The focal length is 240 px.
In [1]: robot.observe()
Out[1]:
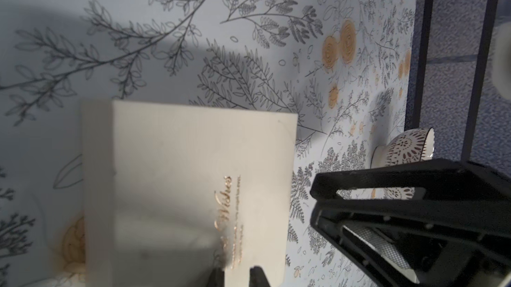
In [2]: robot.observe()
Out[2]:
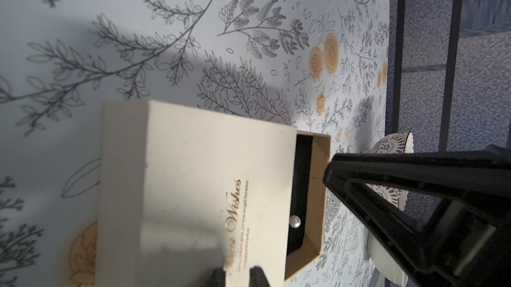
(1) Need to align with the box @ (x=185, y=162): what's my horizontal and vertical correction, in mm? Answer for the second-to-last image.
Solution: 16 to the left / 48 up
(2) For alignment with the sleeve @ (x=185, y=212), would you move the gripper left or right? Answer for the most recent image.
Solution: left
